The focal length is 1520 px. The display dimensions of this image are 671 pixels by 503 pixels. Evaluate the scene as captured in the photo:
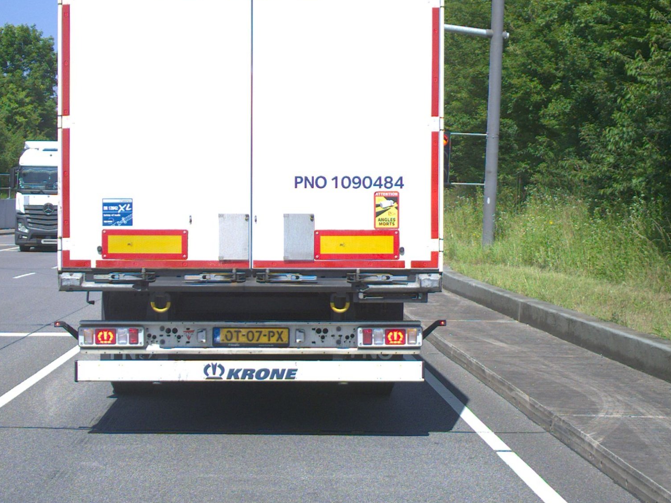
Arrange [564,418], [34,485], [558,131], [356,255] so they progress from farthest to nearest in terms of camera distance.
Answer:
[558,131]
[564,418]
[356,255]
[34,485]

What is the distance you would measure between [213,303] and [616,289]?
11751mm

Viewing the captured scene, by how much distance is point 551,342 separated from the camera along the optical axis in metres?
17.8

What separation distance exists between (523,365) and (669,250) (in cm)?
877

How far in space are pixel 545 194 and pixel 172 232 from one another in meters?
27.5

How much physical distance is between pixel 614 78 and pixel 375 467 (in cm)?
2283

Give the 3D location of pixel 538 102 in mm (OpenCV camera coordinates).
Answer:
(5036, -3675, 37914)

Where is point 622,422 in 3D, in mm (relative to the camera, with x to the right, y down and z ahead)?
(2022, 1201, 10799)

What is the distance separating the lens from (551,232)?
104 feet

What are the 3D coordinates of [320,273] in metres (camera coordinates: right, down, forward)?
(-0.10, 0.15, 10.04)

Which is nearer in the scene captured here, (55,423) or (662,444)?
(662,444)

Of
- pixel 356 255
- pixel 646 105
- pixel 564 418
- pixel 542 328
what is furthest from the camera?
pixel 646 105

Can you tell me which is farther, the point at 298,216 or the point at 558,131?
the point at 558,131

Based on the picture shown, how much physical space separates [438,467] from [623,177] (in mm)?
21143

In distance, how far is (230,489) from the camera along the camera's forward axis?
8688mm

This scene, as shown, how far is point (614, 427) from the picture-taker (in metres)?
10.5

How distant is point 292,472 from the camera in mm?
9258

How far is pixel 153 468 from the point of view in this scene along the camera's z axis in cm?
951

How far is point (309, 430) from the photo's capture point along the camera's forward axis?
35.2 ft

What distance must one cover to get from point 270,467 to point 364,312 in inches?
127

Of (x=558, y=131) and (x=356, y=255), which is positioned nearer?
(x=356, y=255)

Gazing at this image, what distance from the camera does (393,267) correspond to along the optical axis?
10.0 meters

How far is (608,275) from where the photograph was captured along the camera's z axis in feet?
80.0
